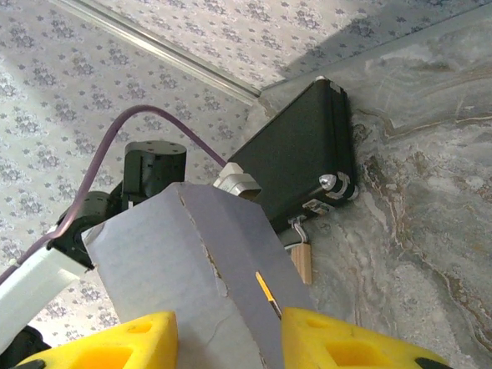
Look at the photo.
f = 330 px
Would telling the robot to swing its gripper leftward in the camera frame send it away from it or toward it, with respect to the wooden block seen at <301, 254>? Away from it.
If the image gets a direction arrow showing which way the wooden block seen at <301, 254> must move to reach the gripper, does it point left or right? Left.
